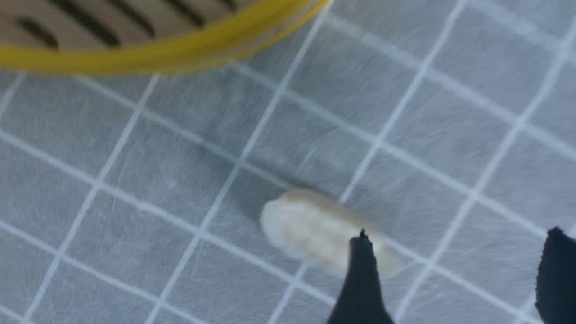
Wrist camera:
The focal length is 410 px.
### Depth of the spot at (513,190) from the viewer? In millimeters, please.
186 mm

### Who's farther from the camera here, the spot at (558,155) or the spot at (543,302)?
the spot at (558,155)

### What is the distance between the camera and the spot at (85,254)? In millimeters, please.
188 mm

### depth of the spot at (301,102)
In millimeters, please.
180 mm

### Can you tell how far the spot at (220,122) is from the camera? In millimeters, please.
180 mm

### Depth estimate for the spot at (539,239), please. In millimeters, please.
189 mm

### Could you tell me how far apart the spot at (301,102) and the spot at (85,254) really are? In millimeters, please.
121 mm

